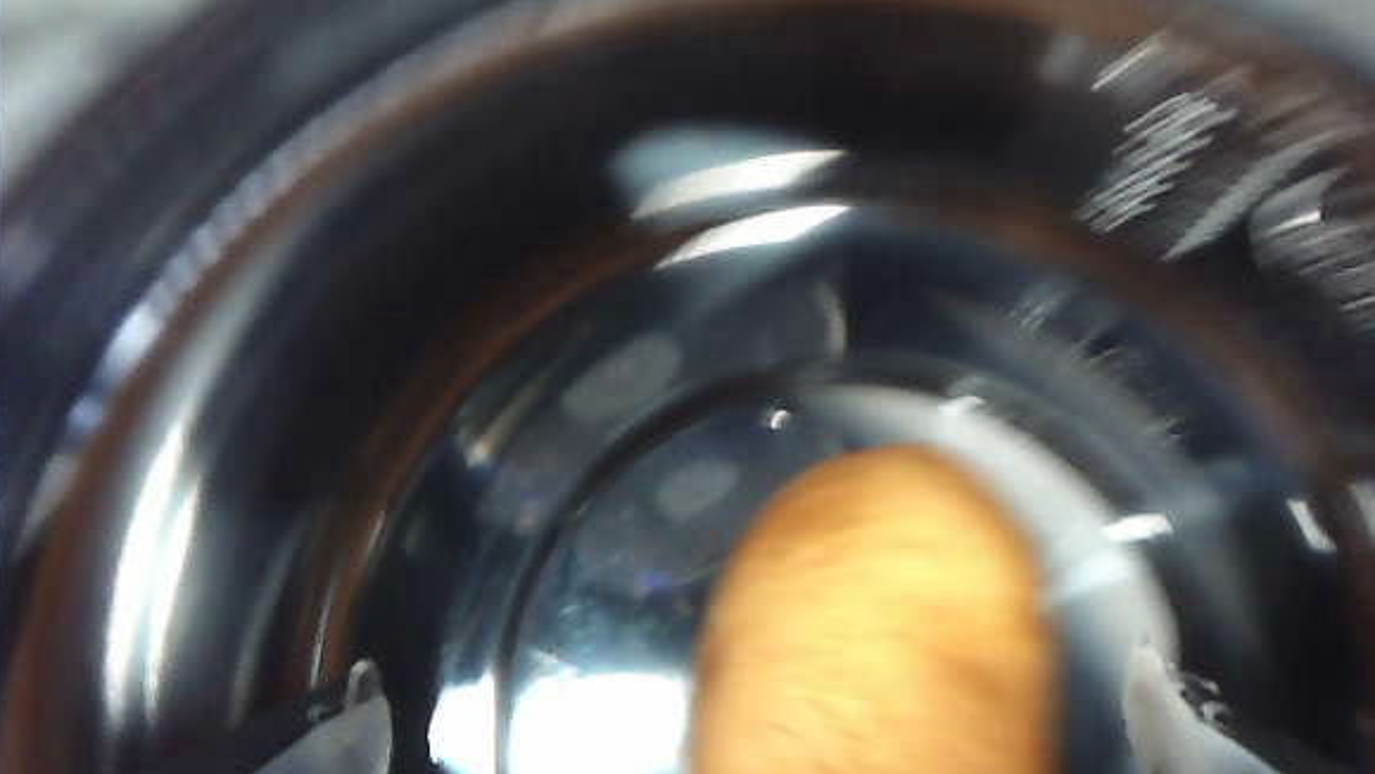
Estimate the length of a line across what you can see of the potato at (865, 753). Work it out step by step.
Real size ≈ 5.2 cm
Endpoints: (685, 753), (1053, 753)
Size in pixels = 1053 - 685 = 368 px
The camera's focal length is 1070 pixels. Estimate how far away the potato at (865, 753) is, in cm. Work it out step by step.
Depth = focal length * real size / size in pixels = 1070 * 5.2 / 368 = 15.1 cm
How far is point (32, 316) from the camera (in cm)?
13.1
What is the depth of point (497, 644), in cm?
21.7
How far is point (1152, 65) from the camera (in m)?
0.14
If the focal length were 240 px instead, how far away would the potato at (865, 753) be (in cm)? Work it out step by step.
Depth = focal length * real size / size in pixels = 240 * 5.2 / 368 = 3.4 cm
